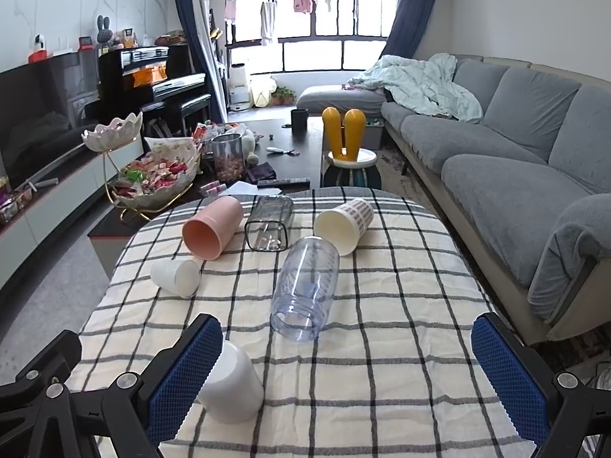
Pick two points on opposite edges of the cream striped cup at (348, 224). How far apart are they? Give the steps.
Actual size ≈ 6.1 cm
Edges: (330, 209), (363, 236)
Size in the image = √((363 − 330)² + (236 − 209)²) = 43 px
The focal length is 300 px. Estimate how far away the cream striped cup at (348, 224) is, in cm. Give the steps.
Distance = focal length × actual size ÷ size in the image = 300 × 6.1 ÷ 43 = 42.6 cm
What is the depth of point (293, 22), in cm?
362.3
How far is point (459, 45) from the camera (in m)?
2.627
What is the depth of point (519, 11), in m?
1.532
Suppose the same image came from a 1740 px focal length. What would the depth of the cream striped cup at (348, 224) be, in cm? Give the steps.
Distance = focal length × actual size ÷ size in the image = 1740 × 6.1 ÷ 43 = 246.8 cm
